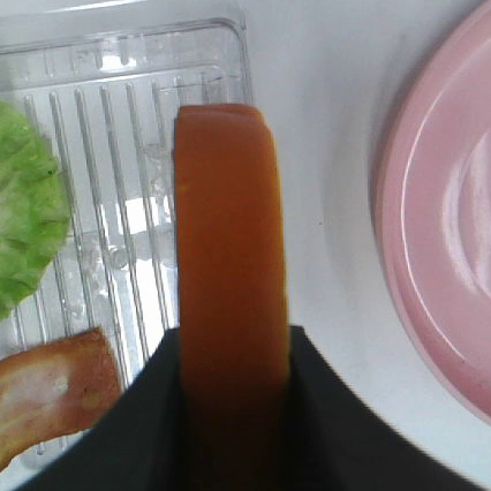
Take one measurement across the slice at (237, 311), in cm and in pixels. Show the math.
True size ≈ 1.7 cm
Edge pixels: (180, 313), (286, 310)
Size in pixels = √((286 - 180)² + (313 - 310)²) = 106 px
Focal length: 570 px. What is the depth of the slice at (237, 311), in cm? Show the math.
Distance = focal length · true size / size in pixels = 570 · 1.7 / 106 = 9.1 cm
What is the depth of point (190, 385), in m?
0.09
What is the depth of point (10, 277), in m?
0.25
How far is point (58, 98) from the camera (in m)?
0.25
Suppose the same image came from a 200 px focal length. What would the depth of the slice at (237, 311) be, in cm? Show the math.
Distance = focal length · true size / size in pixels = 200 · 1.7 / 106 = 3.2 cm
